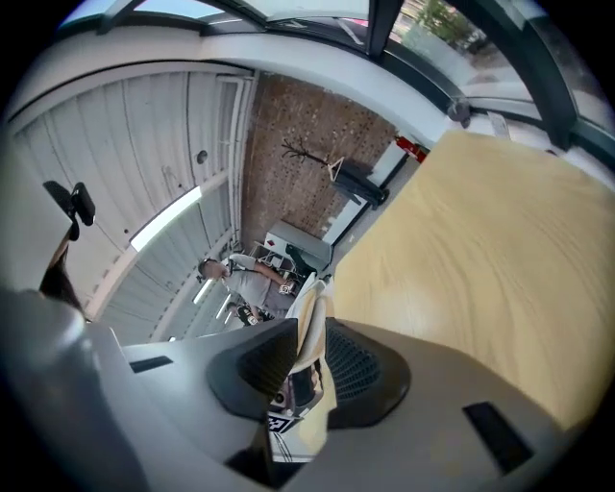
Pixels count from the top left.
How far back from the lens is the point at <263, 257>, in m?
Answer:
4.21
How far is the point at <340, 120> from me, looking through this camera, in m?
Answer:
1.63
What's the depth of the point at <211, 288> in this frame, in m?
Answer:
4.29
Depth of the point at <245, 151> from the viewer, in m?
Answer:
2.31
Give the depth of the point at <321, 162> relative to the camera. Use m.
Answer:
1.94
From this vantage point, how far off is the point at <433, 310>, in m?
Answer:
0.15
